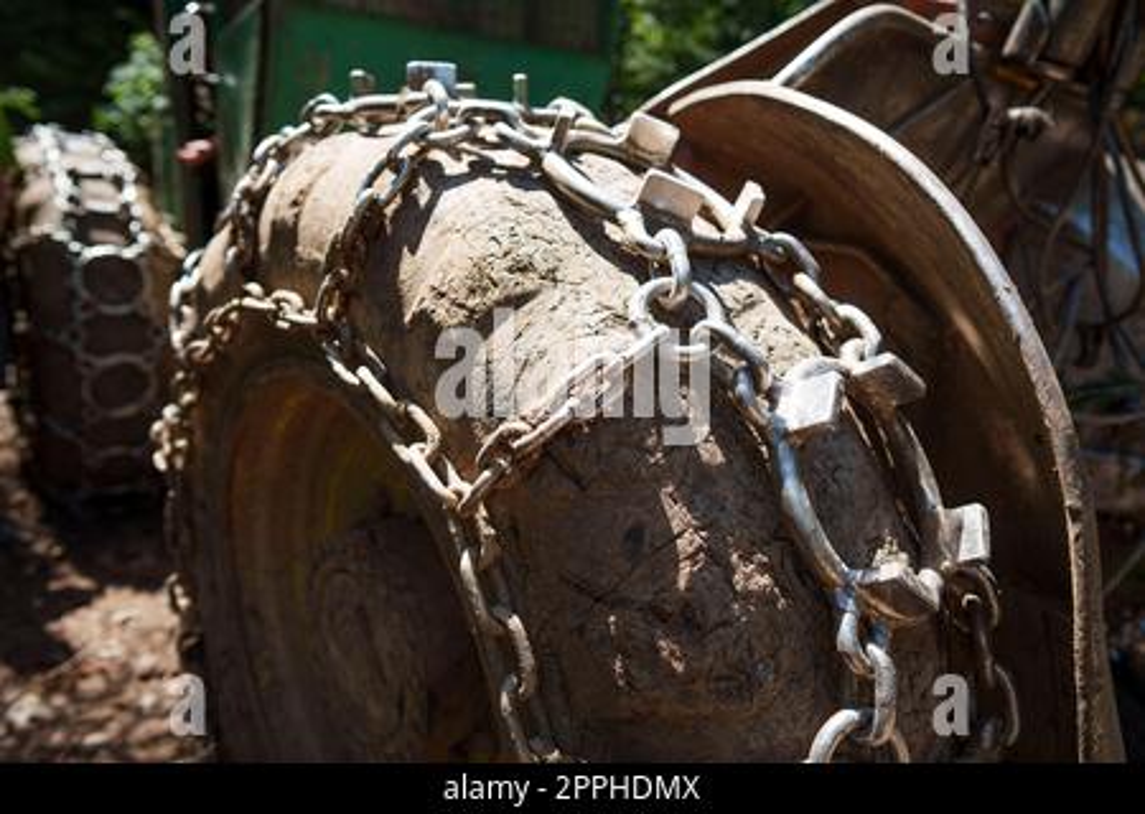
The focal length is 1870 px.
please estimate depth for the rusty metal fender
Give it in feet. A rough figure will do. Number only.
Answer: 7
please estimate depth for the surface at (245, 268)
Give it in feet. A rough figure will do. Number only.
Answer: 8
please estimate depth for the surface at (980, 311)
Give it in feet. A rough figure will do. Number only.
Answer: 6
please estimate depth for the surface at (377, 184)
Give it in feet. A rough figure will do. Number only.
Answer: 7
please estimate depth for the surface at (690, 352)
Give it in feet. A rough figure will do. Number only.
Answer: 6
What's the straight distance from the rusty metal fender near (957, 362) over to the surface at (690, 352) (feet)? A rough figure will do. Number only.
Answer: 1
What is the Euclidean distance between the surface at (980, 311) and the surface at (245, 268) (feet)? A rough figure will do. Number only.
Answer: 3
